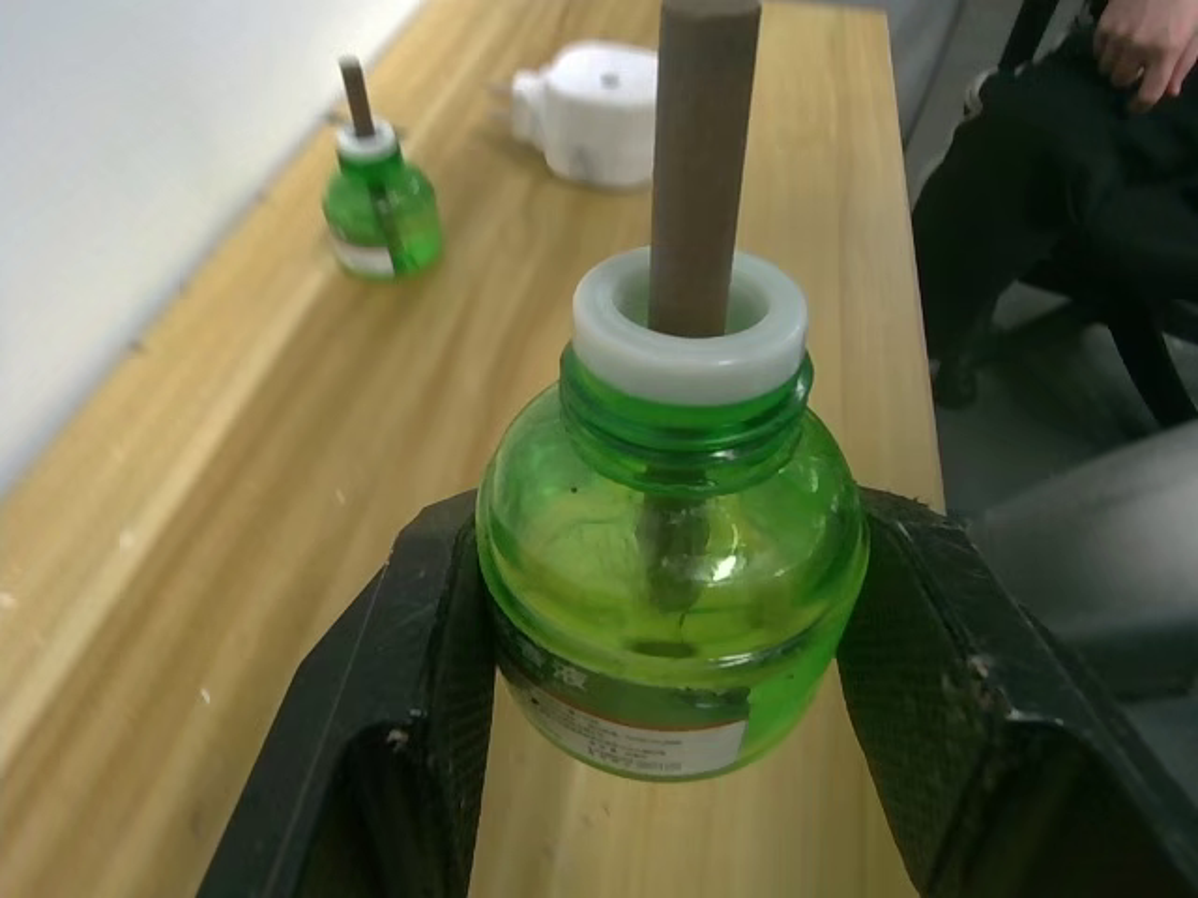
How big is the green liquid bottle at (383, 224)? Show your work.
True span ≈ 5.2 cm
Edges: (366, 137), (394, 278)
Span in pixels = √((394 - 366)² + (278 - 137)²) = 144 px
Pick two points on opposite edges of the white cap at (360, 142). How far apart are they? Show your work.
True span ≈ 2.2 cm
Edges: (337, 146), (396, 137)
Span in pixels = √((396 - 337)² + (146 - 137)²) = 60 px
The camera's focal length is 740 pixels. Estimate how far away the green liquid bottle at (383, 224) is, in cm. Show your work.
Depth = focal length × true span / span in pixels = 740 × 5.2 / 144 = 26.7 cm
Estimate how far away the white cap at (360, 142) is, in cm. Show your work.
Depth = focal length × true span / span in pixels = 740 × 2.2 / 60 = 27.1 cm
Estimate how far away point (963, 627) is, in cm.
6.3
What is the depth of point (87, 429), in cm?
24.5
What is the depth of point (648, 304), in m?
0.07
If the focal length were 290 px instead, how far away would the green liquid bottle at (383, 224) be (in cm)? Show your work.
Depth = focal length × true span / span in pixels = 290 × 5.2 / 144 = 10.5 cm
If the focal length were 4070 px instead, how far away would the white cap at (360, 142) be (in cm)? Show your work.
Depth = focal length × true span / span in pixels = 4070 × 2.2 / 60 = 149.2 cm
